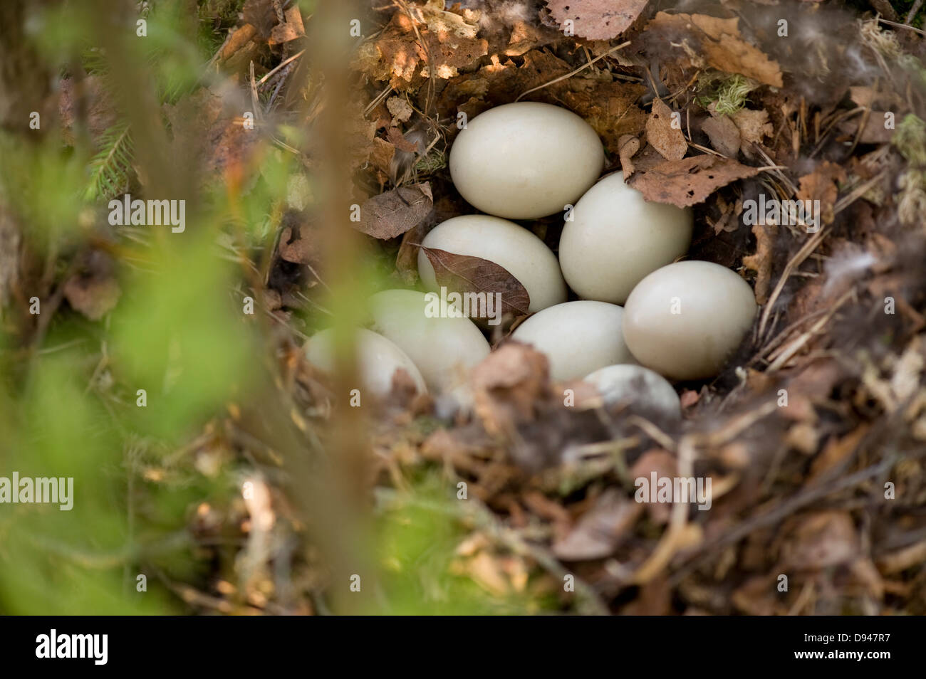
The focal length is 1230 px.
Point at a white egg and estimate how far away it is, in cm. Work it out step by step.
Position in the image: (525, 159)
Opposite edges: (451, 166), (602, 151)
Size in pixels = √((602 - 451)² + (166 - 151)²) = 152 px
True size ≈ 6.0 cm
Depth = focal length × true size / size in pixels = 1230 × 6.0 / 152 = 48.6 cm
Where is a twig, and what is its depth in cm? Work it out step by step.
Position in the image: (787, 275)
Opposite edges: (758, 336), (824, 227)
Size in pixels = √((824 - 758)² + (336 - 227)²) = 127 px
True size ≈ 4.5 cm
Depth = focal length × true size / size in pixels = 1230 × 4.5 / 127 = 43.6 cm
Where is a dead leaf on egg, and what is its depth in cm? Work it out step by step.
Position in the image: (689, 179)
Opposite edges: (635, 188), (758, 167)
Size in pixels = √((758 - 635)² + (188 - 167)²) = 125 px
True size ≈ 4.7 cm
Depth = focal length × true size / size in pixels = 1230 × 4.7 / 125 = 46.2 cm
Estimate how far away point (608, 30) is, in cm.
47.1
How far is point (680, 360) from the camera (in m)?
0.427
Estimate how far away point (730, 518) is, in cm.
34.5
